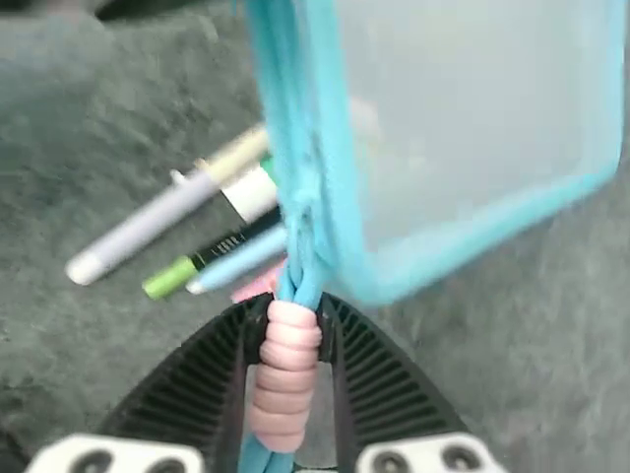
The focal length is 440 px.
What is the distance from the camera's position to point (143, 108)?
0.210m

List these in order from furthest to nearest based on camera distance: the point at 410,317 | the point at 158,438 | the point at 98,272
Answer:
the point at 410,317 → the point at 98,272 → the point at 158,438

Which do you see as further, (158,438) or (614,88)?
(614,88)

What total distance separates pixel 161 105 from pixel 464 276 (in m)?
0.176

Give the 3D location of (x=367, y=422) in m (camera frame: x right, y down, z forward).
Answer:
(0.008, 0.036, 0.087)

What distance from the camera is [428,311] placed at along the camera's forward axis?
9.34 inches

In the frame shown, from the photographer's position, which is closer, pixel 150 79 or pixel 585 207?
pixel 150 79

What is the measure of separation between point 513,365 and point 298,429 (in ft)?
0.547

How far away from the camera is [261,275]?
22.3 cm

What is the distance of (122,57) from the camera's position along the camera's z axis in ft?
0.681

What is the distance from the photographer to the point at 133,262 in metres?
0.212

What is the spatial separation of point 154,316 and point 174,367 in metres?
0.130

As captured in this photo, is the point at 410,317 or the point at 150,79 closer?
the point at 150,79

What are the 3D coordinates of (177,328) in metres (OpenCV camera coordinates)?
(-0.072, 0.045, 0.217)

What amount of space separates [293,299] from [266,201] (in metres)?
0.085

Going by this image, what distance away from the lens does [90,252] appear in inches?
7.89

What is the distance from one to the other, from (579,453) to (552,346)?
67 millimetres

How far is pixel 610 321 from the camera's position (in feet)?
0.839

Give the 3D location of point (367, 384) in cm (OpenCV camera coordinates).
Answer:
(0.9, 3.2, 9.7)

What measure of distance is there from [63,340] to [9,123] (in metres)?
0.102

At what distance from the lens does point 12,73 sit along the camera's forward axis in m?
0.200

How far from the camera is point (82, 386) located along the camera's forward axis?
0.210 metres

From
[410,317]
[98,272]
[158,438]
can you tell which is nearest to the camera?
[158,438]
